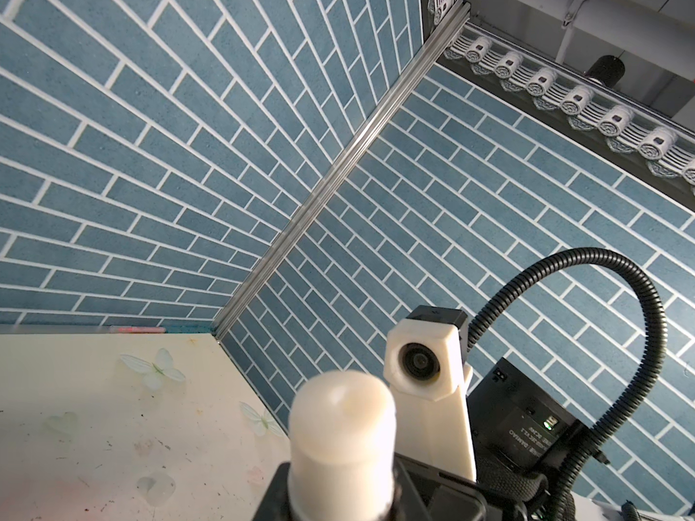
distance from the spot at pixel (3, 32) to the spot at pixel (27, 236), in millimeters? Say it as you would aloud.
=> Two hundred twenty millimetres.
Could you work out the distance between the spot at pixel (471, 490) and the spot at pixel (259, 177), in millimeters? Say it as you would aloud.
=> Six hundred twelve millimetres.
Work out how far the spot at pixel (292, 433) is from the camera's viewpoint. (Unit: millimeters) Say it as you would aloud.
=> Sixty-four millimetres.
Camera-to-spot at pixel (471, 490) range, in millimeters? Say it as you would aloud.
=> One hundred fifty-two millimetres.
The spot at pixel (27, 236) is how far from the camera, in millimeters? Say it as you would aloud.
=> Four hundred fourteen millimetres.
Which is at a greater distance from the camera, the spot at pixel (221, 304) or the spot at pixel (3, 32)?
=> The spot at pixel (221, 304).
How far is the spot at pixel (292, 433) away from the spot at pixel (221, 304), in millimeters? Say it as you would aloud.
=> Eight hundred thirty millimetres.
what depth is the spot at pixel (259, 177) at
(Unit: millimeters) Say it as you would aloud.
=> Six hundred fifty-five millimetres.
